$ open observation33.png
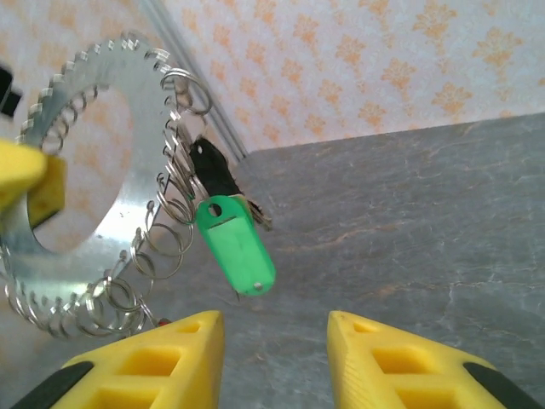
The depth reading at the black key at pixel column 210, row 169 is 13.7cm.
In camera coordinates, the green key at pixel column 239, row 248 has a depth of 14.1cm.
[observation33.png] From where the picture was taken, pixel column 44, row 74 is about 64.5cm away.
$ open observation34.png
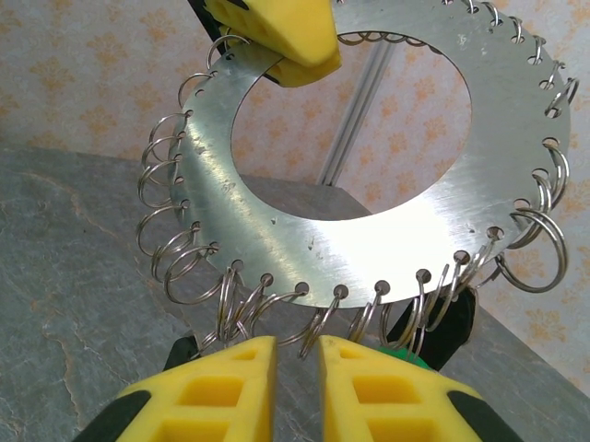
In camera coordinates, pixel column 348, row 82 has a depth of 84.3cm.
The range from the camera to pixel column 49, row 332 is 29.2cm.
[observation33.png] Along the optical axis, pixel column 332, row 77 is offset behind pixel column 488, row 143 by 17.9cm.
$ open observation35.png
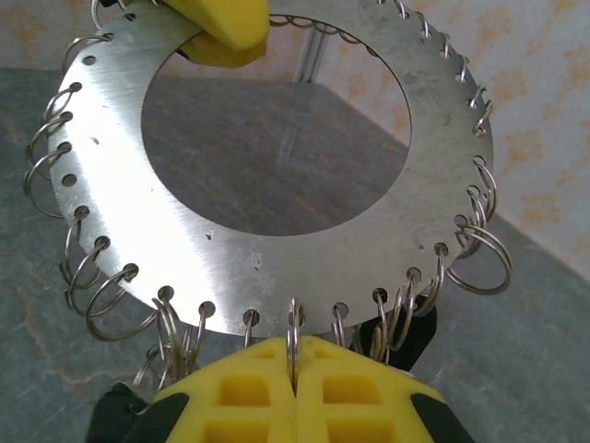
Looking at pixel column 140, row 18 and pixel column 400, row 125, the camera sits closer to pixel column 140, row 18.
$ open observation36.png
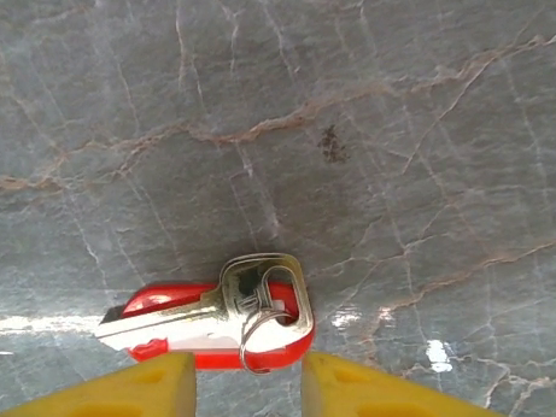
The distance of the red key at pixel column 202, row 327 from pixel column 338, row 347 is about 3.6cm.
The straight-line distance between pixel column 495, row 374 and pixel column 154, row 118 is 10.9cm.
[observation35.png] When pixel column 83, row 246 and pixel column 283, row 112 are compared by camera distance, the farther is pixel column 283, row 112.
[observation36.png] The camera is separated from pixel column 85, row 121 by 10.5cm.
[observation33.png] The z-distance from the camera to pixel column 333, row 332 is 8.5cm.
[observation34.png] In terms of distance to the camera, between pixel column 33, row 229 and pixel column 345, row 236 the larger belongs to pixel column 33, row 229.
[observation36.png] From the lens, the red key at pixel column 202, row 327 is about 11.8cm away.
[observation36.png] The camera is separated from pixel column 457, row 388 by 12.9cm.
